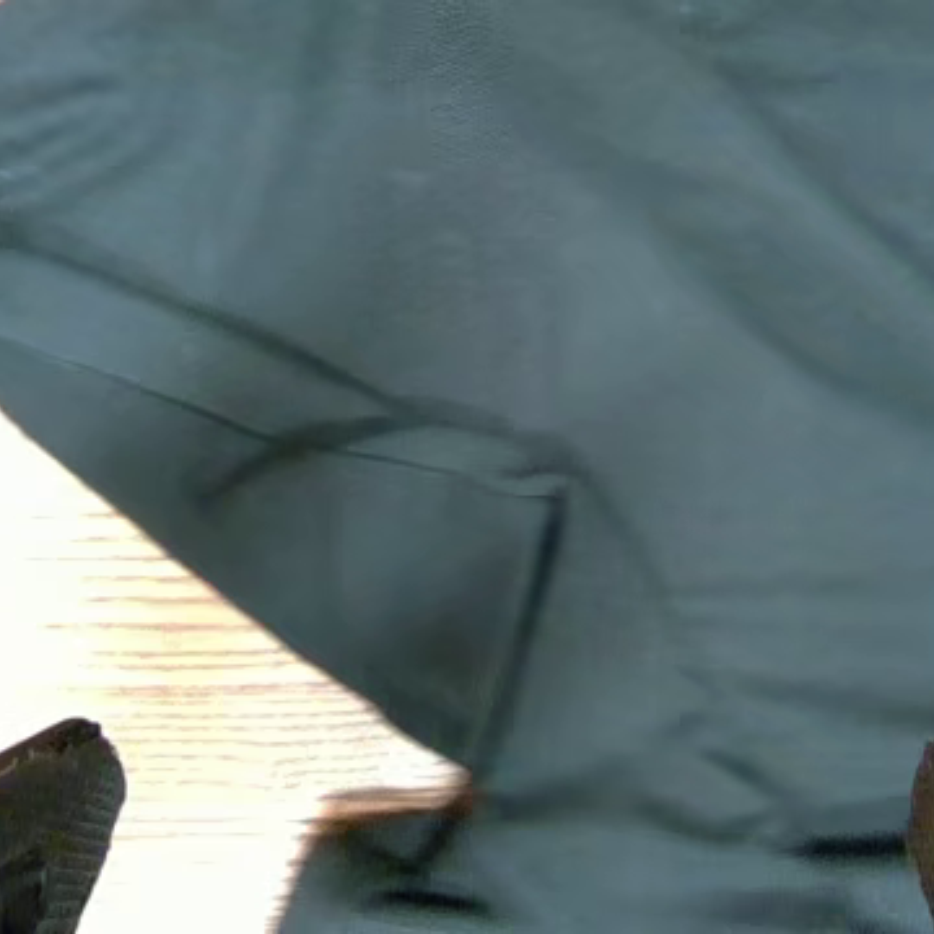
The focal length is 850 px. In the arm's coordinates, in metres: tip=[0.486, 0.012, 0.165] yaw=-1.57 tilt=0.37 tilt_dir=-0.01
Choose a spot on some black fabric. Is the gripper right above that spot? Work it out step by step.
Black fabric: pixel (701, 361)
Going straight down, the gripper lands at: (511, 530)
Error right in the image ≈ 0.058 m
Error up in the image ≈ 0.054 m
Image right, in the arm's axes = (cos(yaw), sin(yaw)) = (cos(-1.57), sin(-1.57)) = (0.001, -1.000)
Image up, in the arm's axes = (-sin(yaw), cos(yaw)) = (1.000, 0.001)
Move = error right × image right + error up × image up = 0.058 × (0.001, -1.000) + 0.054 × (1.000, 0.001) = (0.054, -0.058) m
Target = tip + move = (0.486, 0.012) + (0.054, -0.058) = (0.540, -0.046) m
Distance to move = √(0.054² + (-0.058)²) = 0.079 m
Lined up (within 0.02 m)? 0.079 ≥ 0.02, so no
